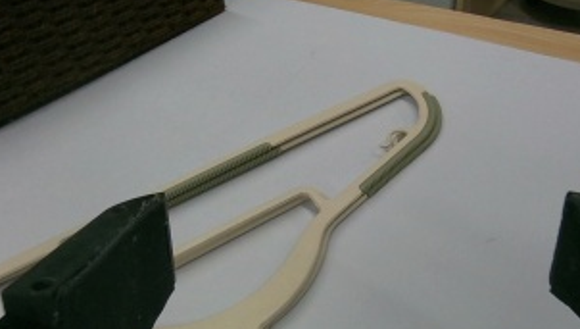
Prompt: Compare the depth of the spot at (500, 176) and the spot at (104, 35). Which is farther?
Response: The spot at (104, 35).

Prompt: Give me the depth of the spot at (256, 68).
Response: 41.5 cm.

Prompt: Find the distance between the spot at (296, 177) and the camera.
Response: 29.2 cm.

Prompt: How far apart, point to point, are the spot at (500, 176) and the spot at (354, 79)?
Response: 15.9 cm.

